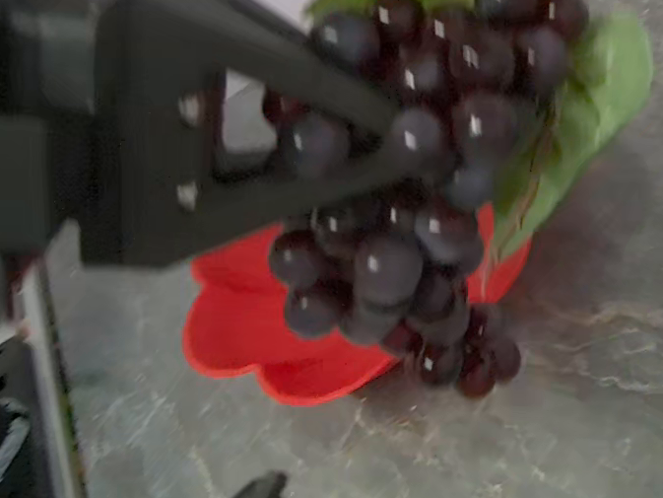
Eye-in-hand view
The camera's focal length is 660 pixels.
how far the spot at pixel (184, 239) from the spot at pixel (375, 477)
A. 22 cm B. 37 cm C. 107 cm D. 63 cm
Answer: A. 22 cm
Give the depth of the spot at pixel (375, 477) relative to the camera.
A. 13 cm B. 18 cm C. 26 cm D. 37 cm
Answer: D. 37 cm
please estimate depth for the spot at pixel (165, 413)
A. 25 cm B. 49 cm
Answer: B. 49 cm
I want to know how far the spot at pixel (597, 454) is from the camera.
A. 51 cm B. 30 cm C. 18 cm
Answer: B. 30 cm
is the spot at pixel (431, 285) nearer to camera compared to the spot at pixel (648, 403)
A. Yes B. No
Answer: A. Yes
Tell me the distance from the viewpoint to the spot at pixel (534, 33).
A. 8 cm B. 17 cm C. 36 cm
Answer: B. 17 cm
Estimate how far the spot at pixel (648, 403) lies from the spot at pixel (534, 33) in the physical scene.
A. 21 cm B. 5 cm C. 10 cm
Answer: A. 21 cm
